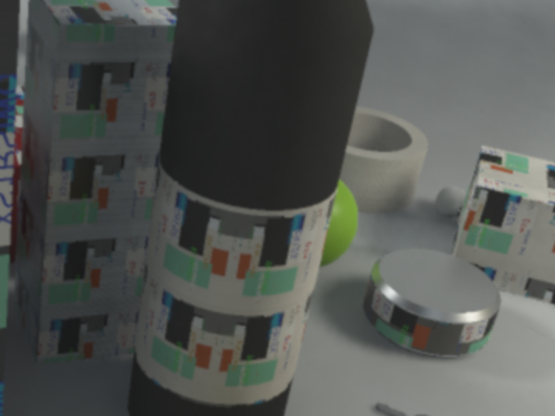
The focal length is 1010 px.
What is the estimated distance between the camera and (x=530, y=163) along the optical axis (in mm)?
763

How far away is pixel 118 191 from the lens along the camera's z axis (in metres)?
0.54

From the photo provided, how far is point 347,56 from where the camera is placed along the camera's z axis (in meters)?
0.44

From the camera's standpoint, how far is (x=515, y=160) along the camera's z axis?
30.06 inches

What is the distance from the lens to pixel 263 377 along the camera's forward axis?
0.51 meters

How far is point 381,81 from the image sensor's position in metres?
1.09

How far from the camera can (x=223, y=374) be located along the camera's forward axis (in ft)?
1.64

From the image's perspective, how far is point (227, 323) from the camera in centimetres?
48.6

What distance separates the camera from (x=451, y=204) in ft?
2.69

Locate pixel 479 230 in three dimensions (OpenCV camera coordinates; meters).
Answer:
(0.141, 0.016, 0.727)
